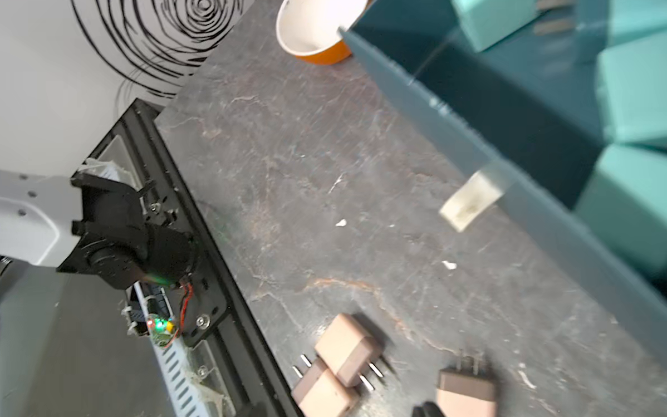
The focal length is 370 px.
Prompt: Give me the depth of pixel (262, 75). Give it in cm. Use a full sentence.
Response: Pixel (262, 75) lies at roughly 51.4 cm from the camera.

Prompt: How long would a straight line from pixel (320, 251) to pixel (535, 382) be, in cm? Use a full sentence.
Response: The distance of pixel (320, 251) from pixel (535, 382) is about 21.6 cm.

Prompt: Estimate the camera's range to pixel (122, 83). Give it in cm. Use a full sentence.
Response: From where the picture was taken, pixel (122, 83) is about 61.1 cm away.

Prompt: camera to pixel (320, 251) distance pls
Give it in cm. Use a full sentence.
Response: Measured from the camera, pixel (320, 251) is 39.3 cm away.

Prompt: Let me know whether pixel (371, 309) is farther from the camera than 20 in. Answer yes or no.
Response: No

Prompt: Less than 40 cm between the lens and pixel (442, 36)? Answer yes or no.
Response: Yes

